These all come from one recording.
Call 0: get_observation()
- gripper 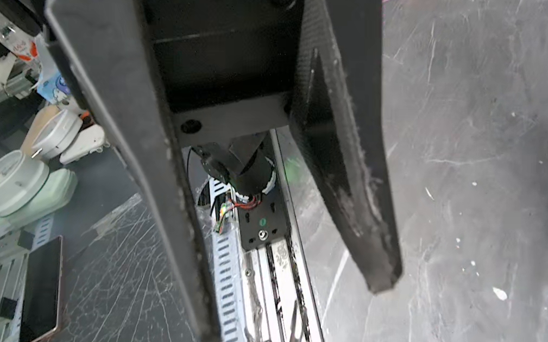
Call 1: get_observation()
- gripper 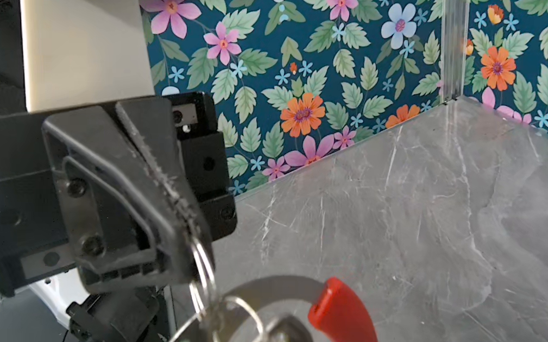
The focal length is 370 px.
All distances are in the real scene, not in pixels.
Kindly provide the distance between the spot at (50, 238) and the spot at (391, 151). The segment joining the spot at (50, 238) and the spot at (391, 151) has a length of 26.3 inches.
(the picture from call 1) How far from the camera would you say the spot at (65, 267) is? The estimated depth of the spot at (65, 267) from the camera is 6.0 inches.
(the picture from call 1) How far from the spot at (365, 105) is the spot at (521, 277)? From the spot at (521, 277) to the spot at (365, 105) it is 18.3 inches.
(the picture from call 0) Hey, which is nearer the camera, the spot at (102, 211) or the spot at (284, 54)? Measured from the camera, the closer of the spot at (102, 211) and the spot at (284, 54) is the spot at (284, 54).
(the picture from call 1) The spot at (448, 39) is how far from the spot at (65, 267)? Taking depth into account, the spot at (65, 267) and the spot at (448, 39) are 34.3 inches apart.
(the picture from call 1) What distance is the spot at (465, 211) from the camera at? The camera's distance to the spot at (465, 211) comes out to 22.3 inches.
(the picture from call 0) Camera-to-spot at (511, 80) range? The spot at (511, 80) appears at a camera distance of 18.5 inches.
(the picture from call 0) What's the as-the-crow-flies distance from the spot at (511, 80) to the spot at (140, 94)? In the real scene, the spot at (511, 80) and the spot at (140, 94) are separated by 20.7 inches, point to point.
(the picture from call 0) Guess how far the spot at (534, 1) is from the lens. The estimated depth of the spot at (534, 1) from the camera is 20.3 inches.
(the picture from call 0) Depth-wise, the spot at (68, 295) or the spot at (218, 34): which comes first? Checking the spot at (68, 295) against the spot at (218, 34), the one with less depth is the spot at (218, 34).
